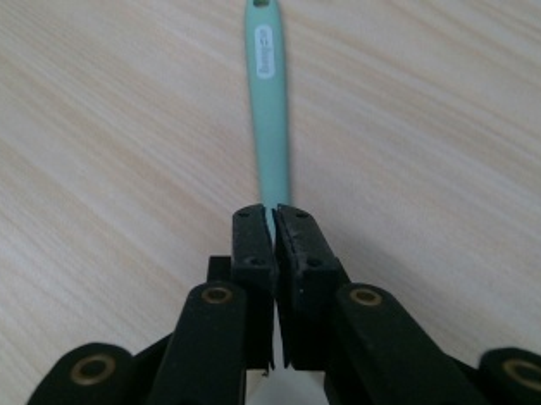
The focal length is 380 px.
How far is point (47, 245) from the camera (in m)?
0.148
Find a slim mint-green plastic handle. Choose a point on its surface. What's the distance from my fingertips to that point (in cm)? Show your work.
Where the fingertips would meet: at (261, 235), depth ≈ 11.2 cm
Slim mint-green plastic handle: at (264, 30), depth ≈ 15.5 cm
Ahead = object depth - fingertip depth = 15.5 - 11.2 = 4.3 cm
Right of the fingertips ≈ 0.5 cm
Down from the fingertips ≈ -8.2 cm
Straight-line distance = sqrt(ahead^2 + right^2 + down^2) = sqrt(4.3^2 + 0.5^2 + (-8.2)^2) = 9.3 cm
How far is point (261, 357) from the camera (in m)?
0.077
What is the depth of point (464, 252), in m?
0.134
